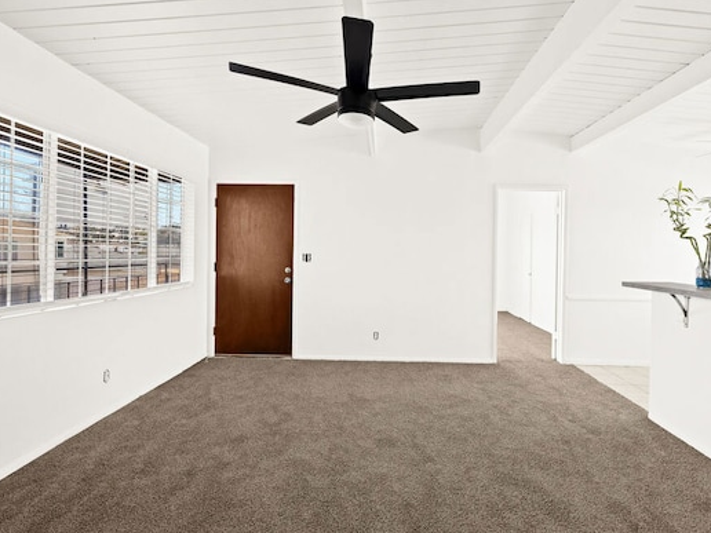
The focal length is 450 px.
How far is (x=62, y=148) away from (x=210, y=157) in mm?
2274

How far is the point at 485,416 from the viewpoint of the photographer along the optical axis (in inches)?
132

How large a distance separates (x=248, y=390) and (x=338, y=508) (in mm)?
2096

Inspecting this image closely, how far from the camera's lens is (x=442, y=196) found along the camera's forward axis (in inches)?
199

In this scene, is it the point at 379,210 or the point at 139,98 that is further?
the point at 379,210

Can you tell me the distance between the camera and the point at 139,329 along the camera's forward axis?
3938 millimetres

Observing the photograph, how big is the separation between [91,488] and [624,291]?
5.12 meters

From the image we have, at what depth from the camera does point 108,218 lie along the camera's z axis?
351 cm

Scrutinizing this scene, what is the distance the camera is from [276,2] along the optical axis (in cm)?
238

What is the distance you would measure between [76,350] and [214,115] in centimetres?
227

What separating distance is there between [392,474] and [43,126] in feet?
9.44

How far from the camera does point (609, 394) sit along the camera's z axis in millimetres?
3859

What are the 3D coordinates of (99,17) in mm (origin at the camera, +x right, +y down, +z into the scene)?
(-1348, -1324, 2500)

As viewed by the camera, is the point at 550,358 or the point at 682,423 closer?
the point at 682,423

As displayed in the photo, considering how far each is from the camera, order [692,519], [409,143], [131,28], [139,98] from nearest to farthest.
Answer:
[692,519], [131,28], [139,98], [409,143]

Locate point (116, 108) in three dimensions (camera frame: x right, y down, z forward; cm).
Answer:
(-181, -121, 358)

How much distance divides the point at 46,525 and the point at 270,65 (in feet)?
9.30

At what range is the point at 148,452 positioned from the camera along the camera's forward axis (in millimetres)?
2835

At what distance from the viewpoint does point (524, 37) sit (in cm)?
289

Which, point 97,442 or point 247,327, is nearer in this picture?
point 97,442

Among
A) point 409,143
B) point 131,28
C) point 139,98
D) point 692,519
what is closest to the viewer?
point 692,519

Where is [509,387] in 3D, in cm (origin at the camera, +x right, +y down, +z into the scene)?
(142, 112, 409)

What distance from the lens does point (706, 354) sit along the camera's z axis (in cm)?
271
